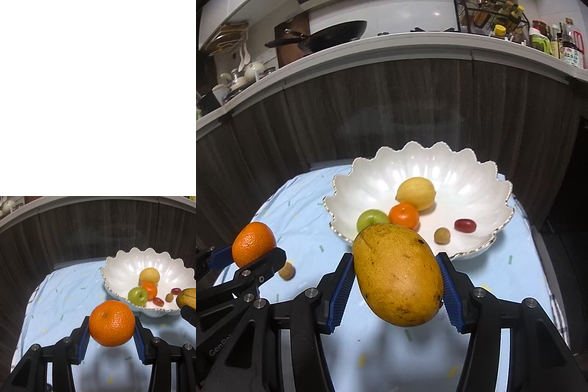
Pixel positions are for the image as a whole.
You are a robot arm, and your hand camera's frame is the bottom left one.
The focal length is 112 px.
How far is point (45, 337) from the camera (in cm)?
21.1
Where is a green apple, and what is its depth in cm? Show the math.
Location: (137, 296)
Endpoints: (129, 291), (147, 301)
Size in the image = √((147 − 129)² + (301 − 291)²) = 21 px
Real size ≈ 4.7 cm
Distance = focal length × real size / size in the image = 112 × 4.7 / 21 = 25.1 cm
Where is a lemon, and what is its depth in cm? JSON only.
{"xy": [149, 275], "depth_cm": 28.7}
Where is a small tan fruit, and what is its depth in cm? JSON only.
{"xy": [169, 297], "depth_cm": 26.6}
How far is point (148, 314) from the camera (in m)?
0.219
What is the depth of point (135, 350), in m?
0.197
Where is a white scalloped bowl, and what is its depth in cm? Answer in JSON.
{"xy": [121, 269], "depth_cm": 36.1}
